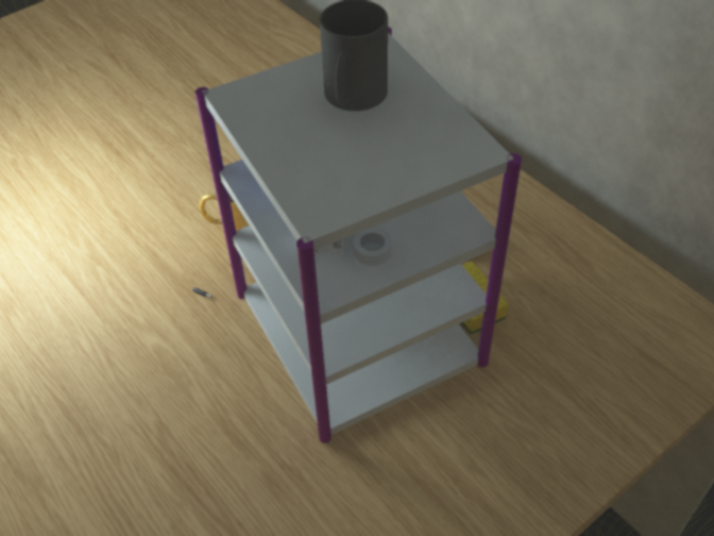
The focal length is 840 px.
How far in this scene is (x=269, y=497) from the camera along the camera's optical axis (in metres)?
1.171

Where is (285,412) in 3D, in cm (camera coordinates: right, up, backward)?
(-10.8, -21.6, -126.0)

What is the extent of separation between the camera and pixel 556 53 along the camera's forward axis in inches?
58.23

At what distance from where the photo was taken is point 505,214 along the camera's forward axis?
1.050 metres

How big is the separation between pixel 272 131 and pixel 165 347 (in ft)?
1.550

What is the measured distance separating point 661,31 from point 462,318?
0.540 metres

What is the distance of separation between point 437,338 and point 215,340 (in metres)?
0.355

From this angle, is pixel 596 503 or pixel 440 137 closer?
pixel 440 137

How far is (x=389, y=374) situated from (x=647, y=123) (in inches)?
23.62

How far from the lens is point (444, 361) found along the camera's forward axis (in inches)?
50.89

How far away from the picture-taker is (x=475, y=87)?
5.592 ft

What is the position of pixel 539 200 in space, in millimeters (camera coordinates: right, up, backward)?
(333, 123, -1540)

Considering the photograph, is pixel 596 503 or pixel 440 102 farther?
pixel 596 503

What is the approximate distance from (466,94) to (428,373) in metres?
0.703

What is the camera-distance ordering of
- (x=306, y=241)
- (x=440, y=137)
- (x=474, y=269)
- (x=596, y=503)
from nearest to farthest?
1. (x=306, y=241)
2. (x=440, y=137)
3. (x=596, y=503)
4. (x=474, y=269)

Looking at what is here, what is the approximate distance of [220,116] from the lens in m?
1.058

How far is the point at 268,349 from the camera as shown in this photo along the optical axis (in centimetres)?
133.6

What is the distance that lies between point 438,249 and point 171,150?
771 millimetres

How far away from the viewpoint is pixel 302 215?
3.083 ft

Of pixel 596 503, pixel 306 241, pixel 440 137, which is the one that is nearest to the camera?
pixel 306 241

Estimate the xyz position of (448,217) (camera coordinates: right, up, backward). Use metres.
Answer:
(0.122, 0.067, -1.119)

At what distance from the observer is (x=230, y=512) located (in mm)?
1158
